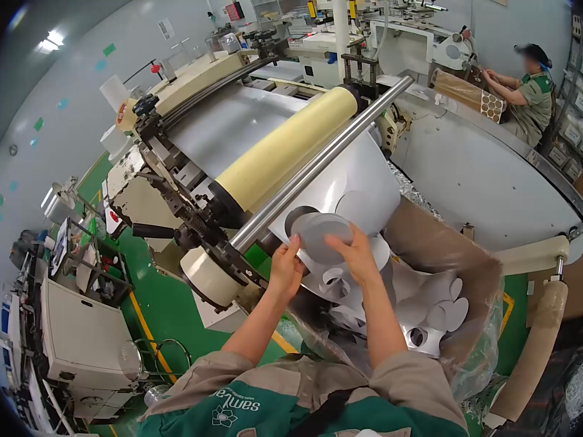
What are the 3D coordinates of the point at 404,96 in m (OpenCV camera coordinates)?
(0.333, -0.368, 0.540)

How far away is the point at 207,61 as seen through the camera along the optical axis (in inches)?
28.81

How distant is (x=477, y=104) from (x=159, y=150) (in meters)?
1.781

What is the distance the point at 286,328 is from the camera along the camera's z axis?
122.3 centimetres

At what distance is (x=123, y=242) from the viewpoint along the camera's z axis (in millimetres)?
2136

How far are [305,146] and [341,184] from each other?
0.407ft

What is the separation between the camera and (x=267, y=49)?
0.514m

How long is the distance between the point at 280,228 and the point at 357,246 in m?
0.148

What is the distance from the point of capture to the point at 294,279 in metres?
0.396

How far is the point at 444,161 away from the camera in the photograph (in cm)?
58.0

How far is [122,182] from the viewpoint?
447 mm

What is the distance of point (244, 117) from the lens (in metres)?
0.611

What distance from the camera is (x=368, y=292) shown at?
1.194ft

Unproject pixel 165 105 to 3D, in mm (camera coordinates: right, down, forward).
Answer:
(-390, -342, 544)

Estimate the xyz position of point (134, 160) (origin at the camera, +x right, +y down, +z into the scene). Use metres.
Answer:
(-0.428, -0.157, 0.486)
